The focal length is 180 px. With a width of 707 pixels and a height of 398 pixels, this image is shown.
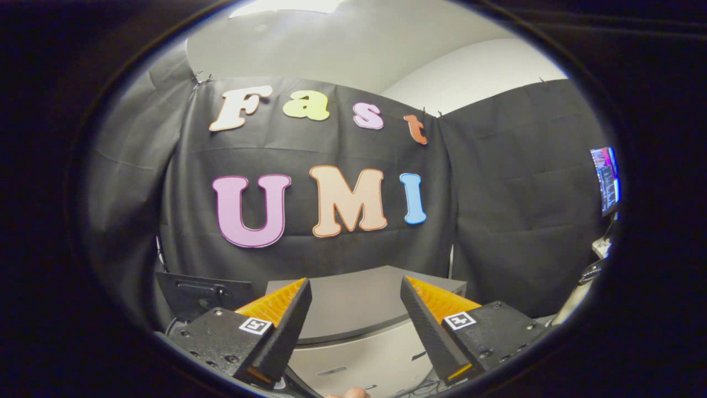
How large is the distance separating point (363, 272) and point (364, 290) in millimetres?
160

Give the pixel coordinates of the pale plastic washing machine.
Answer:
(365,310)

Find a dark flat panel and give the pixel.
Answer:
(204, 291)

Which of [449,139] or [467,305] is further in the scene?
[449,139]

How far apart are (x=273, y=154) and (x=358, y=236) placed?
0.51 metres

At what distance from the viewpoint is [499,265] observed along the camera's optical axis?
0.74 metres

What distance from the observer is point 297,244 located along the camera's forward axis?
623 mm

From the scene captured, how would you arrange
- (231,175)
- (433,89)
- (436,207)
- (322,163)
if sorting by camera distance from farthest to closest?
(433,89) → (436,207) → (322,163) → (231,175)

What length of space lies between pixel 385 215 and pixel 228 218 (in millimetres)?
649

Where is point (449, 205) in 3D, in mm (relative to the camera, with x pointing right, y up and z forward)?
(569, 9, 1015)

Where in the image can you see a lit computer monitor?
(606,179)

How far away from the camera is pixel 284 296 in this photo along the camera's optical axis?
4.23 inches

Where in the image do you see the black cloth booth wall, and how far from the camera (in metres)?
(497, 193), 0.813 metres

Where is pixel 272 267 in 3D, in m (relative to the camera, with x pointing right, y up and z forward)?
(-0.314, -0.257, 0.581)

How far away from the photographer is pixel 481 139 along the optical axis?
0.89 m

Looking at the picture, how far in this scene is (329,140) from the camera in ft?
2.46

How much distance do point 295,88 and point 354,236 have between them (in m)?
0.93

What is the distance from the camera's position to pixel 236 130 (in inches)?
22.47

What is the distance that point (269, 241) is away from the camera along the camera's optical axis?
588 millimetres

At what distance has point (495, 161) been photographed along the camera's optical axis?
0.82 m

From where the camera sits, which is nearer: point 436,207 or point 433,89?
point 436,207
